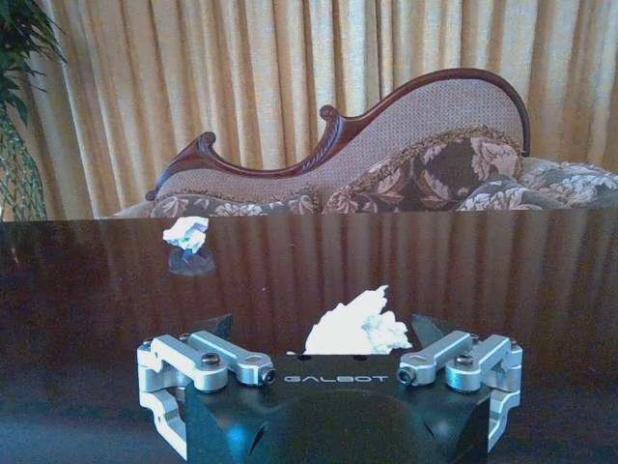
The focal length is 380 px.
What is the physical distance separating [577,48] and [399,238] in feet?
7.037

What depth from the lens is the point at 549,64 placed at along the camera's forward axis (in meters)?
1.900

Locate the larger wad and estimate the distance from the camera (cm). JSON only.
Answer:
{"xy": [357, 332], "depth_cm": 21.3}

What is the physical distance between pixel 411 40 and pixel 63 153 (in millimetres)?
2222

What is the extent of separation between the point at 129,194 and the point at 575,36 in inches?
103.79

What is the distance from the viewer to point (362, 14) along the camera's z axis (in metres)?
1.898

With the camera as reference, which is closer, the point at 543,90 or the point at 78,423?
the point at 78,423

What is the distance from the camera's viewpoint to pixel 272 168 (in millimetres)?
2239

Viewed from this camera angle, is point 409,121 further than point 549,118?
No

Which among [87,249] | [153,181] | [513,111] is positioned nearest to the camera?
[87,249]

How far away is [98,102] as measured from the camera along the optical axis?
2.284 m

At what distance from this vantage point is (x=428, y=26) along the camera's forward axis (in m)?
1.952

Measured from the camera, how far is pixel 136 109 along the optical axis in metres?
2.280

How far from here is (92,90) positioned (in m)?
2.273

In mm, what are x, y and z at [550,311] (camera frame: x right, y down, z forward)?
(168, 53, 256)

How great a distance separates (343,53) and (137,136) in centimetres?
133.7

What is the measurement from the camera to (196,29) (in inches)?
81.92

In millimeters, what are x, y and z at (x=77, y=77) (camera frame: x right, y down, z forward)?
(-1374, -948, 2265)
